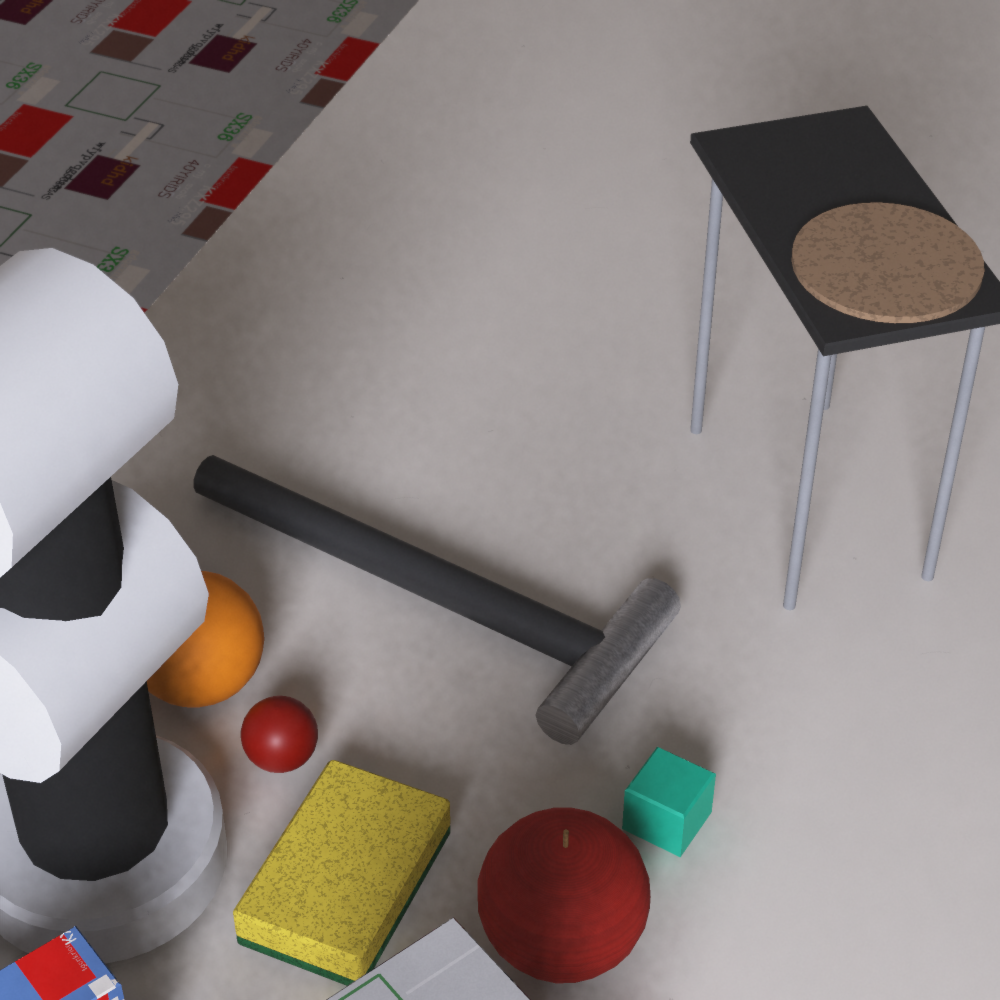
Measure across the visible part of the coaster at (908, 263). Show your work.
Physical size ≈ 9.7 cm
Edges: (792, 263), (983, 263)
Size in pixels = 983 − 792 = 191 px
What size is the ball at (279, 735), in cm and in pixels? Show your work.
Physical size ≈ 3.9 cm
Edges: (279, 696), (279, 772)
Size in pixels = 772 − 696 = 76 px
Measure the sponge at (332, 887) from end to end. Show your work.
Physical size ≈ 10.6 cm
Edges: (289, 963), (393, 780)
Size in pixels = √((393 − 289)² + (963 − 780)²) = 210 px
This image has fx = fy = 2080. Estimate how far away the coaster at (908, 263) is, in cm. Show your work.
Depth = focal length × physical size ÷ size in pixels = 2080 × 9.7 ÷ 191 = 105.6 cm
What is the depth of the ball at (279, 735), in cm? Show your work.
Depth = focal length × physical size ÷ size in pixels = 2080 × 3.9 ÷ 76 = 106.7 cm
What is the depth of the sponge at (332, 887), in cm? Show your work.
Depth = focal length × physical size ÷ size in pixels = 2080 × 10.6 ÷ 210 = 105.0 cm
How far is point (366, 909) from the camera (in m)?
0.988
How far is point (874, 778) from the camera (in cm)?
107.9
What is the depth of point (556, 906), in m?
0.940
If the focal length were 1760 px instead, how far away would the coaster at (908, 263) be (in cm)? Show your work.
Depth = focal length × physical size ÷ size in pixels = 1760 × 9.7 ÷ 191 = 89.4 cm
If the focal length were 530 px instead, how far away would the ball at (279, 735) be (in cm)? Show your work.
Depth = focal length × physical size ÷ size in pixels = 530 × 3.9 ÷ 76 = 27.2 cm
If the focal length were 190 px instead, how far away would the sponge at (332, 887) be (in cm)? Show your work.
Depth = focal length × physical size ÷ size in pixels = 190 × 10.6 ÷ 210 = 9.6 cm
